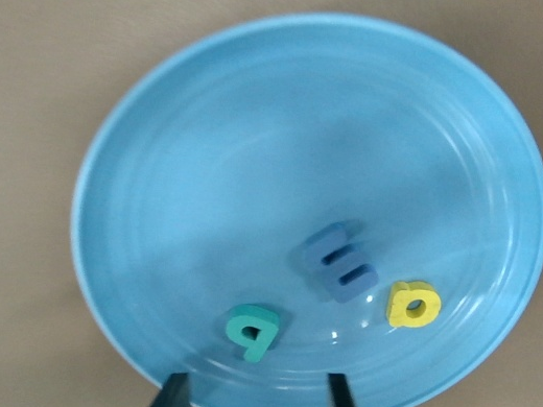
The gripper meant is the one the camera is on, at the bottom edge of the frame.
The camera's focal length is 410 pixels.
(1) how much do we translate the arm in the plane normal to the approach direction to target the blue plate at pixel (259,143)
Roughly is fine. Answer in a sentence.
Solution: Translate 1 millimeter right and 101 millimeters up.
(2) I need the approach-axis distance from the fingertips to the blue plate. Roughly is fine. Tell me briefly.
Solution: About 10 millimeters along the axis.
